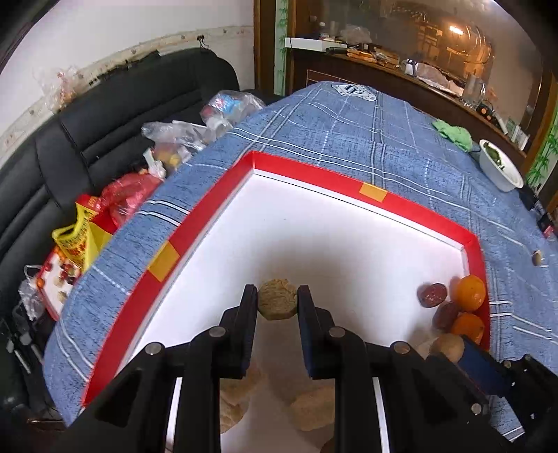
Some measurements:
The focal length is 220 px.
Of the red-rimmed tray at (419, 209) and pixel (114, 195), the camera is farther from pixel (114, 195).
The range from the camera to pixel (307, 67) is 0.768m.
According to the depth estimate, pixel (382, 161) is 0.247m from the camera.
